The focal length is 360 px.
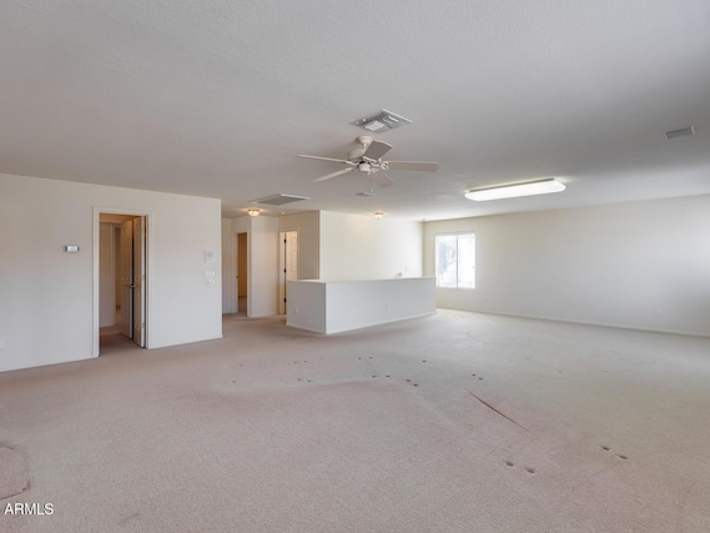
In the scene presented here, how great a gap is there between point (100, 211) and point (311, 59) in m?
4.80

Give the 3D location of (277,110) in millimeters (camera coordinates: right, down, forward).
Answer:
(-585, -1186, 2720)

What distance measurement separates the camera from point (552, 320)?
7.97m

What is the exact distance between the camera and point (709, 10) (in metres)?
1.64

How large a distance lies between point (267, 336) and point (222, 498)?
14.6ft

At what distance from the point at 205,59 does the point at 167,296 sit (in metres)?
4.72

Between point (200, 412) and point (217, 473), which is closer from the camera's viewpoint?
point (217, 473)

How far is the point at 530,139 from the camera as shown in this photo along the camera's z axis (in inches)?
132

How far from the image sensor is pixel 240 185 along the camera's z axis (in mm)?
5290

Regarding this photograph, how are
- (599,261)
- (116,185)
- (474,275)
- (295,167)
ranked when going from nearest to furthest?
1. (295,167)
2. (116,185)
3. (599,261)
4. (474,275)

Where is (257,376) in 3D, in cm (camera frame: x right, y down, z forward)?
(-114, 130, 423)

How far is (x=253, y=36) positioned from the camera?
1.85 m

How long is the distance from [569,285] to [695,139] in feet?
16.2

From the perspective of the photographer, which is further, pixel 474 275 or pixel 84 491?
pixel 474 275

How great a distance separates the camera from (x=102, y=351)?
5525 millimetres

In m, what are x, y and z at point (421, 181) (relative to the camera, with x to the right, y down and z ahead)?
(0.95, -1.22, 5.08)

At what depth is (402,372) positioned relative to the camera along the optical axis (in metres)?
4.36

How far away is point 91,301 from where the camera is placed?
5187 mm

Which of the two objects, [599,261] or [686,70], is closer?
[686,70]

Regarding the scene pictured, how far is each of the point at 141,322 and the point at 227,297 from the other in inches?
142

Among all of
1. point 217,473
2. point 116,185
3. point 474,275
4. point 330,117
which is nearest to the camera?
point 217,473

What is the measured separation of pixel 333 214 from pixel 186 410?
5748 millimetres

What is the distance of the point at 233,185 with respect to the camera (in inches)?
208
